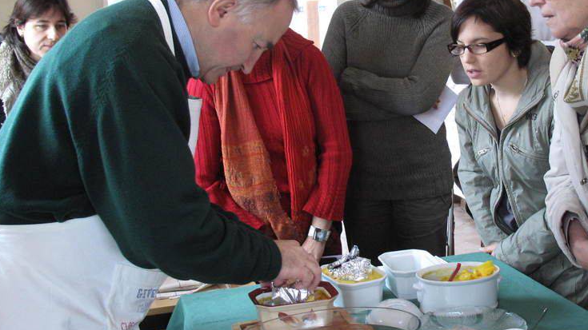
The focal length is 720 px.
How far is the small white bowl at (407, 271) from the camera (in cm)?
162.8
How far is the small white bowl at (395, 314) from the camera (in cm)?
135.4
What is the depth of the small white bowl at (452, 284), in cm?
143.6
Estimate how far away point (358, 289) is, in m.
1.510
